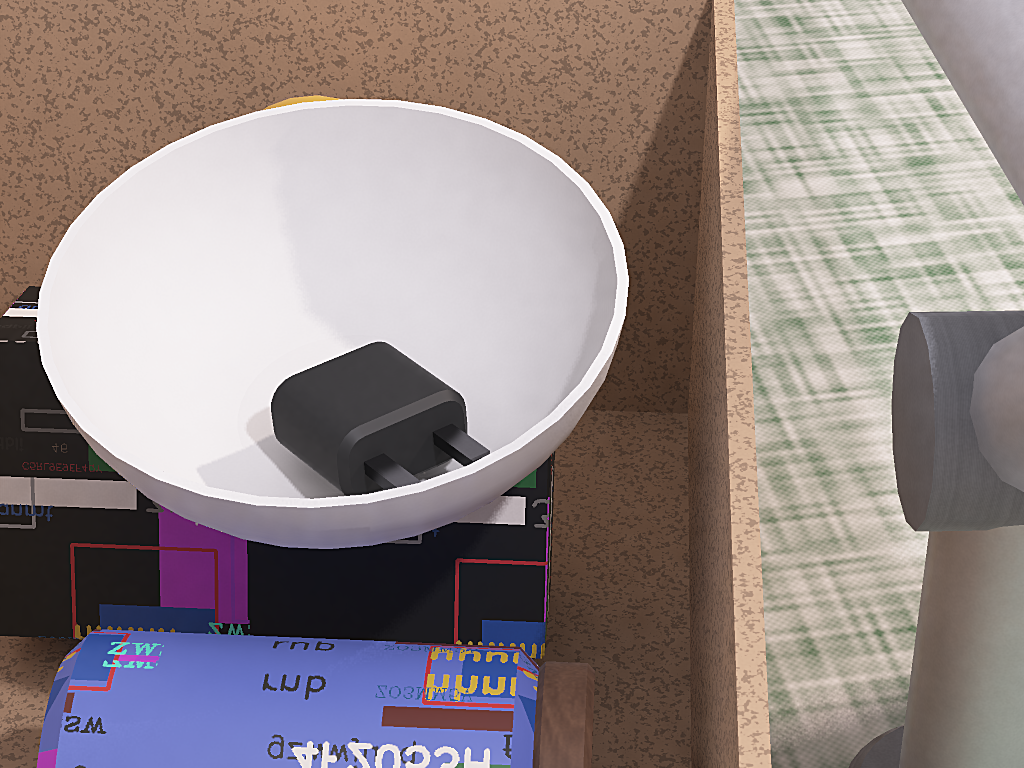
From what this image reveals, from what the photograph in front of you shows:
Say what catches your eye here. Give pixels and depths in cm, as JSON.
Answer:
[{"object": "bowl", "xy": [320, 280], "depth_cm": 74.1}]

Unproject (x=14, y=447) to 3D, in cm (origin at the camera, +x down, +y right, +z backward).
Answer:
(1.9, -14.8, -74.7)

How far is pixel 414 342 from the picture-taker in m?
0.73

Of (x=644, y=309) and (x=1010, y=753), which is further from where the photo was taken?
(x=644, y=309)

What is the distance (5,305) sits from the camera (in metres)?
0.89

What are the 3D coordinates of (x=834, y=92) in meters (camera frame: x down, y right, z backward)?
(-0.129, 0.143, -1.113)

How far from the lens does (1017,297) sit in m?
0.97

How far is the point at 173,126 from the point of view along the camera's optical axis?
33.24 inches

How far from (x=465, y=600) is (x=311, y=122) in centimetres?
15.0

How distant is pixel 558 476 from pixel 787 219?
20.6 centimetres

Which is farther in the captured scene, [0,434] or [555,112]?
[555,112]

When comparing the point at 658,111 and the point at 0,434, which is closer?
the point at 0,434

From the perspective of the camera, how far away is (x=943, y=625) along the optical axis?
0.64 meters

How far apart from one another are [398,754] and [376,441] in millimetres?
87

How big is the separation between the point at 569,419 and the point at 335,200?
13.2cm

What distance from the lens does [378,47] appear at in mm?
824

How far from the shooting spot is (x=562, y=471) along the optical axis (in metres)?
0.87

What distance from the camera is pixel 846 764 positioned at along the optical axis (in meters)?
0.75
